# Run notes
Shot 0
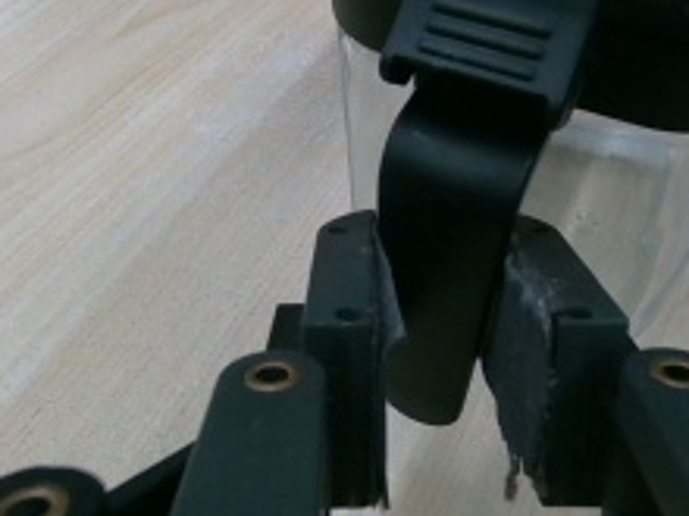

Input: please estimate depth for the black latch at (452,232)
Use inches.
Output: 3.2 inches
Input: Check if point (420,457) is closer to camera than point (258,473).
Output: Nope
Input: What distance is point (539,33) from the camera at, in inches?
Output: 2.7 inches
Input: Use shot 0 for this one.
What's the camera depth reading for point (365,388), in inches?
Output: 2.8 inches
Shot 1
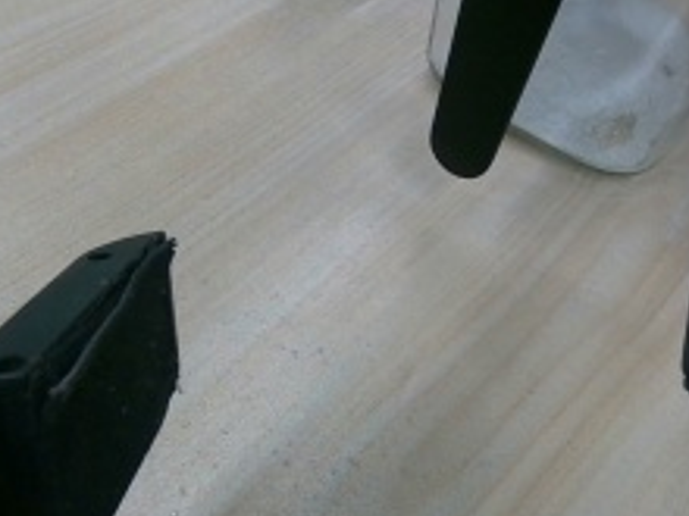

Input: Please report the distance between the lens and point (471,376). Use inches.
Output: 5.8 inches
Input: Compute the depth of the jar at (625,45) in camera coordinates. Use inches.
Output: 5.8 inches
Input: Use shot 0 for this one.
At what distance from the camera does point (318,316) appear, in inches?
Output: 2.8 inches
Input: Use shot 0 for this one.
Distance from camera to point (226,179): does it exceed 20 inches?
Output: Nope
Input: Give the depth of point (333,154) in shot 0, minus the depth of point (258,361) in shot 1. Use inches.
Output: 1.8 inches
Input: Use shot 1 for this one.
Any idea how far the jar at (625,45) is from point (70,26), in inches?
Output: 6.1 inches
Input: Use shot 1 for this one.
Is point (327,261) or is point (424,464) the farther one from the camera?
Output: Point (327,261)
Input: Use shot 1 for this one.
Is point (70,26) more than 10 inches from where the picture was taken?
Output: Nope
